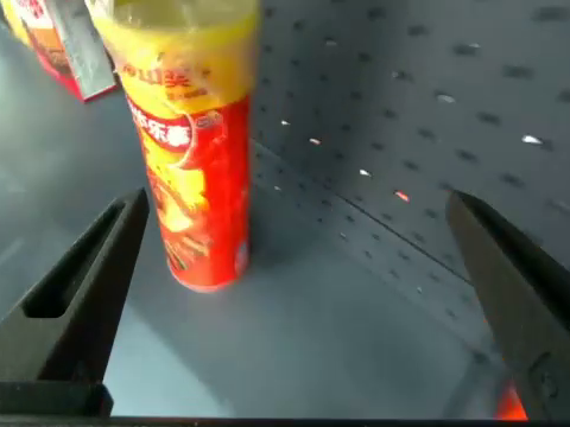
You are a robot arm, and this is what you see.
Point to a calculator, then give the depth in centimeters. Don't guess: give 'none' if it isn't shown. none
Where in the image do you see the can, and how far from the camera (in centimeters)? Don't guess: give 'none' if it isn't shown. (x=191, y=154), 19 cm
